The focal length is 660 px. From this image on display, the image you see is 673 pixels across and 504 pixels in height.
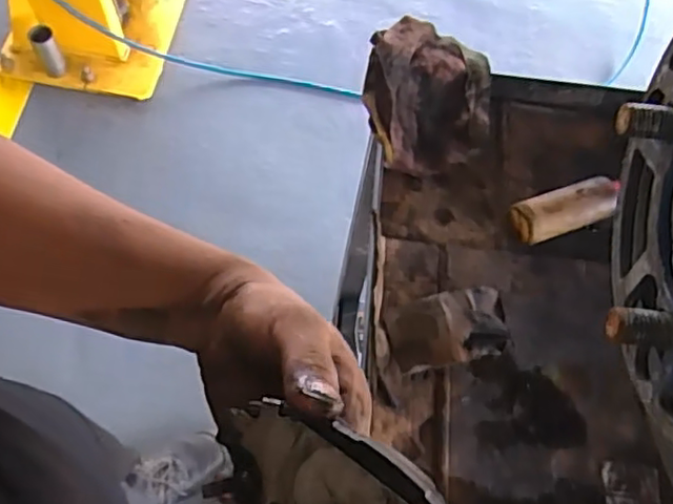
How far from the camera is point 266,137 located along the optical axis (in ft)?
5.123

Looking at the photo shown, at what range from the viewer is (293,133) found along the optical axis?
61.00 inches

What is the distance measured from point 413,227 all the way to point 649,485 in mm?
312

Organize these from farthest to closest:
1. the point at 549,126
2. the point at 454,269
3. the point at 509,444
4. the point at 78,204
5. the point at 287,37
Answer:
1. the point at 287,37
2. the point at 549,126
3. the point at 454,269
4. the point at 509,444
5. the point at 78,204

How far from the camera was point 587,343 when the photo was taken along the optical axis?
63.8cm

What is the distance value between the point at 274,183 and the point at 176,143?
0.261 metres

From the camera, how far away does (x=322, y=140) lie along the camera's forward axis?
5.065 feet

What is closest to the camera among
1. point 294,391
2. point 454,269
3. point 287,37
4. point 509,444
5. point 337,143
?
point 294,391

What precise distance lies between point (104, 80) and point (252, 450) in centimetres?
149.3

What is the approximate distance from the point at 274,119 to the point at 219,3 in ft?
1.256

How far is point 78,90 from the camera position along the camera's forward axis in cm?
158.0

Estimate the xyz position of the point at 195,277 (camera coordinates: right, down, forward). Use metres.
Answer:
(-0.077, 0.014, 0.361)

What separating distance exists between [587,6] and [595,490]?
1.425m

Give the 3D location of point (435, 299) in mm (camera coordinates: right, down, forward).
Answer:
(93, 45, 620)

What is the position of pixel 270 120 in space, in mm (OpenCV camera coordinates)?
(-157, -315, 1577)

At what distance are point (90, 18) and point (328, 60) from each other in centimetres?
56.5

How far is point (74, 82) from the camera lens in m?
1.582

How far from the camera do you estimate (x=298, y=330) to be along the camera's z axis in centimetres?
30.6

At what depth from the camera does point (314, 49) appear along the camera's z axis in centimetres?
166.4

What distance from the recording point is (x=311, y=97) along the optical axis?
1.625 meters

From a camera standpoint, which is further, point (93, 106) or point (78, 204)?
point (93, 106)

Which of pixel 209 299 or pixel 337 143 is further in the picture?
pixel 337 143

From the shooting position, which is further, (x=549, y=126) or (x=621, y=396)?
(x=549, y=126)
